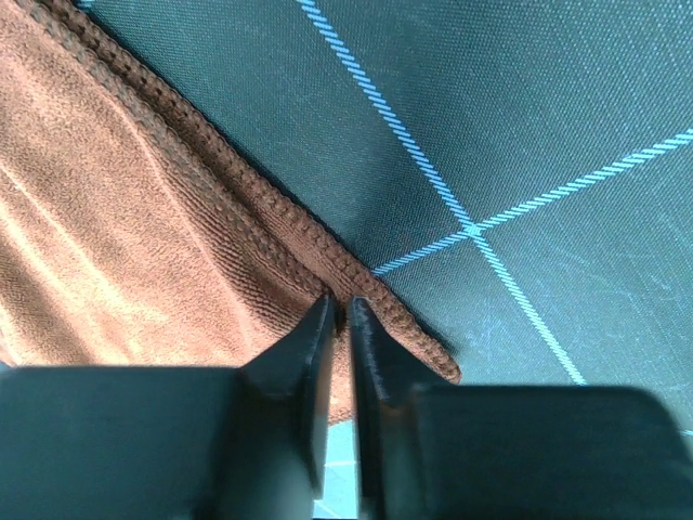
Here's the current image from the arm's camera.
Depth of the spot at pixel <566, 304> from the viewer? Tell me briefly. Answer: Looks like 126 mm.
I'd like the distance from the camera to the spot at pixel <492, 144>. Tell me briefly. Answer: Looks like 102 mm.
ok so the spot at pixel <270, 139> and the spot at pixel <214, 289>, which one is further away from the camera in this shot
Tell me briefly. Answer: The spot at pixel <214, 289> is further.
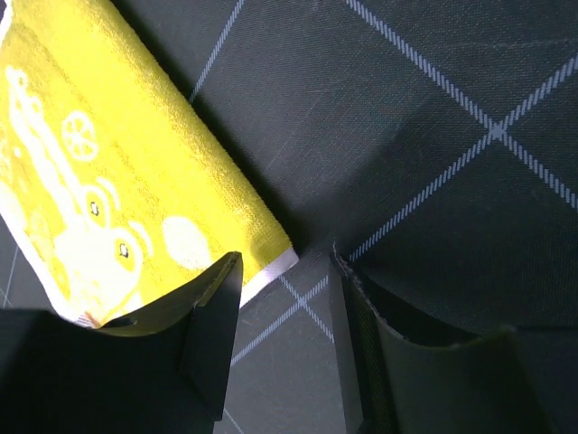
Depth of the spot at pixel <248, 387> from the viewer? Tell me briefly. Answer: Looks like 206 mm.
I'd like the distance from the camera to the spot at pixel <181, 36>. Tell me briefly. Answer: Looks like 166 mm.
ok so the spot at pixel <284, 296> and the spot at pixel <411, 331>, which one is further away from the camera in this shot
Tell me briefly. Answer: The spot at pixel <284, 296> is further.
